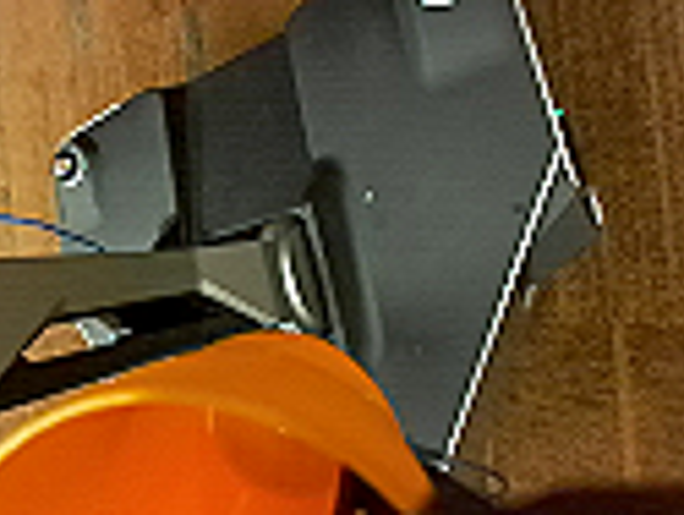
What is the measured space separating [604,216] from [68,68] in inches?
42.46

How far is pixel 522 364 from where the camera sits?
731mm

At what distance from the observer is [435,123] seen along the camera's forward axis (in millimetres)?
463

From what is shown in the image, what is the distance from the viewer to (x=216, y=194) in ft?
1.966

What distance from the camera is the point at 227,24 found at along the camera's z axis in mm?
886

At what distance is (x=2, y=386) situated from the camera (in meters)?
0.248

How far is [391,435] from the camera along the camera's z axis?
0.116m

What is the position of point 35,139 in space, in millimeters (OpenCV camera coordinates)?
(-711, -274, 1103)

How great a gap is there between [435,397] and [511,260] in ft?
0.449

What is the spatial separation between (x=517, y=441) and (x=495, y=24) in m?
0.572

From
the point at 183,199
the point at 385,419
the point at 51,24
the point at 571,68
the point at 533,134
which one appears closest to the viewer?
the point at 385,419

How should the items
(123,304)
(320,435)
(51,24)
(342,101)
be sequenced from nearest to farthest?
(320,435) < (123,304) < (342,101) < (51,24)

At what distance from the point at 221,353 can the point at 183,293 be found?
224 millimetres

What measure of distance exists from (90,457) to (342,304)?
35.4 centimetres

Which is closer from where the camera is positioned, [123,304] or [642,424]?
[123,304]

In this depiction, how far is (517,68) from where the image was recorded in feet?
1.428

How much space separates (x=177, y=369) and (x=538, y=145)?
0.385 m

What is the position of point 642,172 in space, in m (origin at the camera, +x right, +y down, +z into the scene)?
(0.385, -0.109, 0.660)

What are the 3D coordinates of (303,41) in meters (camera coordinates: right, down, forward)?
(-0.041, -0.230, 0.524)

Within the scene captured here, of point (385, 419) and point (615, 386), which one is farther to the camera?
point (615, 386)

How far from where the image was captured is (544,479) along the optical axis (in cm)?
73.0

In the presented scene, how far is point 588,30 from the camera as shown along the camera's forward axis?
670 millimetres

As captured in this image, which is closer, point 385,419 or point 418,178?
point 385,419
